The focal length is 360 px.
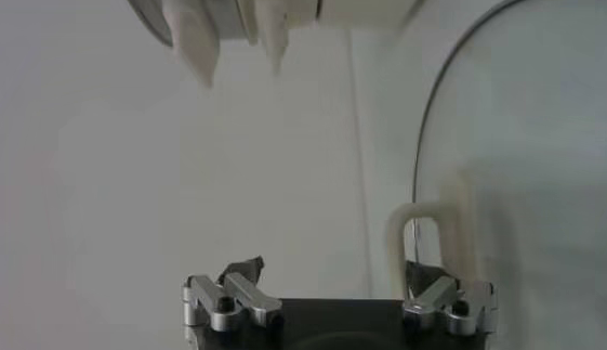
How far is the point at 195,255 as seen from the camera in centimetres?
59.4

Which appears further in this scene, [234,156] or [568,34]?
[234,156]

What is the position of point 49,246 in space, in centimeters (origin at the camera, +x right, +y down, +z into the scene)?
(-41.3, 11.6, 59.2)

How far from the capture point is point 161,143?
0.60 meters

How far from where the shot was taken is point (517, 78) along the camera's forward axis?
0.600 feet

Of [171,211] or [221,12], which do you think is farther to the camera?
[171,211]

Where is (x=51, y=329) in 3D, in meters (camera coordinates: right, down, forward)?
(-0.408, 0.250, 0.588)

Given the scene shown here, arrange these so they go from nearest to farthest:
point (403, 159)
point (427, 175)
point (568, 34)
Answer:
point (568, 34), point (427, 175), point (403, 159)

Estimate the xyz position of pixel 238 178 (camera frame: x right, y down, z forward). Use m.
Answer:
(-0.107, 0.006, 0.598)

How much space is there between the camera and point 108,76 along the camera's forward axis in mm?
601

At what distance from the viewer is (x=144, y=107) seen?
600 millimetres

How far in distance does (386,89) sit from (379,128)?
2.39 inches

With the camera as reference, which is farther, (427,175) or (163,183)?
(163,183)

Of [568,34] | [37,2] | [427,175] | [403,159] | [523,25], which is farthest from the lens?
[37,2]

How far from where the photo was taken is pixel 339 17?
10.89 inches

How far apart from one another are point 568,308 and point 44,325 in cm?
71.4

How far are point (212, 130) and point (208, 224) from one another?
15.6cm

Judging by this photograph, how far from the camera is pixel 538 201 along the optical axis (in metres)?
0.18

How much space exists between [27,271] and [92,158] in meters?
0.21

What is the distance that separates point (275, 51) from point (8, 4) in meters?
0.58

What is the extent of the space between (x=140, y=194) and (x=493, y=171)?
1.788 ft

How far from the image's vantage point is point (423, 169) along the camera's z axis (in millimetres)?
320

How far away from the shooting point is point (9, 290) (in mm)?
589
